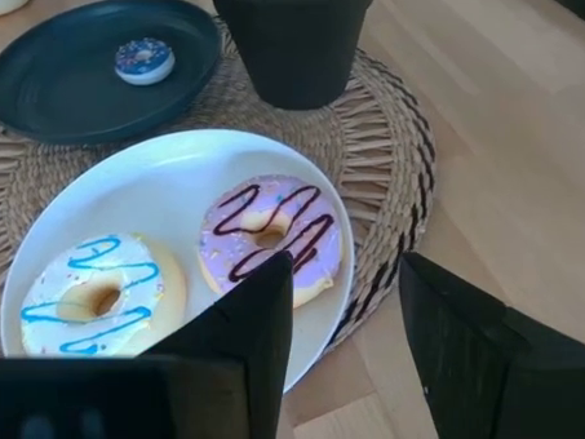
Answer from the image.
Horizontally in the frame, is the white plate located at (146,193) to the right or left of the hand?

left

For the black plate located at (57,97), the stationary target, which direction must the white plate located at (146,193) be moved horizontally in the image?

left

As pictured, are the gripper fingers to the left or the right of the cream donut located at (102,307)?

right

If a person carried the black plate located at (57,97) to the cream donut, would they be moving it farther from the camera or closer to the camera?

closer

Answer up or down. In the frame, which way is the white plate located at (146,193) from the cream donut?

up

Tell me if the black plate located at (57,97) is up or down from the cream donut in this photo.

up

